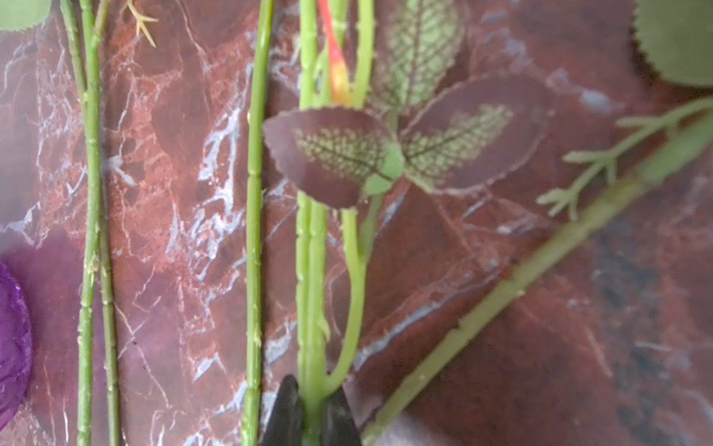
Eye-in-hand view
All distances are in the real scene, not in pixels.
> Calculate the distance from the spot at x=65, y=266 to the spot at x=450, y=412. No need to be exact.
18 cm
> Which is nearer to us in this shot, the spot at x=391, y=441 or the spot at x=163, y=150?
the spot at x=391, y=441
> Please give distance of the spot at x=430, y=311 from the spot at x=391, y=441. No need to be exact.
4 cm
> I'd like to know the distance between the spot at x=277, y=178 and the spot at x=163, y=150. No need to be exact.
6 cm
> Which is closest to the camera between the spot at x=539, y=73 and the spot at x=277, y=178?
the spot at x=539, y=73
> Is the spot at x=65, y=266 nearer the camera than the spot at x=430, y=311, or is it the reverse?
the spot at x=430, y=311
